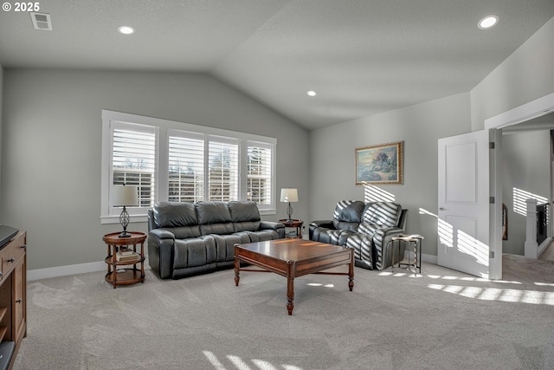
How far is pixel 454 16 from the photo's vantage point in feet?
10.1

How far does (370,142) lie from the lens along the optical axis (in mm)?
5859

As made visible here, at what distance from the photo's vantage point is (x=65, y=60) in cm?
386

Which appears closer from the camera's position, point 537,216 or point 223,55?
point 223,55

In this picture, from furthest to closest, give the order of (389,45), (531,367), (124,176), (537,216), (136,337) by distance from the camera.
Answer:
(537,216) > (124,176) > (389,45) > (136,337) > (531,367)

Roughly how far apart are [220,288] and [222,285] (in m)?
0.13

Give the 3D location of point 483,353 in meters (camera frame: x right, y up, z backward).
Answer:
(1.46, -1.19, -2.15)

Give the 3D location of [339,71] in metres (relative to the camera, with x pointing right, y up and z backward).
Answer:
(0.95, 1.71, -4.57)

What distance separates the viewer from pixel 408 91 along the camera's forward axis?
4.79 m

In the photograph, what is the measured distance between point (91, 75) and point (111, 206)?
1897 mm

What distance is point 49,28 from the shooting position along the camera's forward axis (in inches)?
120

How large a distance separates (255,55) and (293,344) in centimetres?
394

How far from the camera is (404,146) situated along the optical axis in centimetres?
532

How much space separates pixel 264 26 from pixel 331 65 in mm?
1169

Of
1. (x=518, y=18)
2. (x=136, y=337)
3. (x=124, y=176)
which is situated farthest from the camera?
(x=124, y=176)

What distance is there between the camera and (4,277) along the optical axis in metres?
1.81

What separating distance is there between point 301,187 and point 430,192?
2847mm

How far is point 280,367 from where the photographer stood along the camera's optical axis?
1.98 meters

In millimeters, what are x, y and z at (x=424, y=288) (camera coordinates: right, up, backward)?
(1739, -1214, -3566)

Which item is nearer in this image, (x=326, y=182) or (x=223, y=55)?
(x=223, y=55)

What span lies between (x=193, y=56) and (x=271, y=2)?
1718 mm

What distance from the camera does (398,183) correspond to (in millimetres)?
5352

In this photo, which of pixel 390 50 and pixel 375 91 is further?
pixel 375 91
